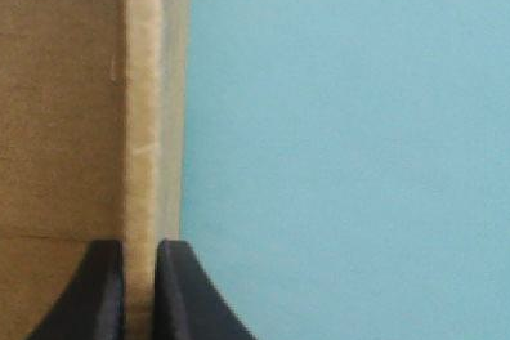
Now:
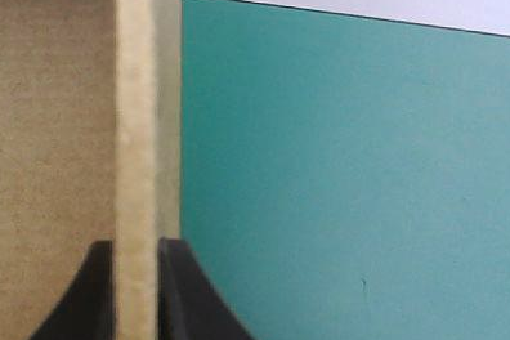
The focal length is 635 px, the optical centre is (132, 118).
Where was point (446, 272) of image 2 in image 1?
out of view
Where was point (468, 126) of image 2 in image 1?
out of view
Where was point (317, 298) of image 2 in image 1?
out of view
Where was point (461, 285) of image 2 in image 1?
out of view
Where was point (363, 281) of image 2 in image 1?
out of view
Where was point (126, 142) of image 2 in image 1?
moved
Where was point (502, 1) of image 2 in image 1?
out of view
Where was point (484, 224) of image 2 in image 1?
out of view
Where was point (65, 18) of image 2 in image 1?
out of view
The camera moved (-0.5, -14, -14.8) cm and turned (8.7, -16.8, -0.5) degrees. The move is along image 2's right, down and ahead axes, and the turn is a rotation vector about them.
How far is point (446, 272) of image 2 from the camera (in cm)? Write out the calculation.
Same point in image 1: out of view, so can't triangulate
Depth ≈ 41.2 cm
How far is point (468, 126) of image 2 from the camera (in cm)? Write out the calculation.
Same point in image 1: out of view, so can't triangulate
Depth ≈ 45.6 cm
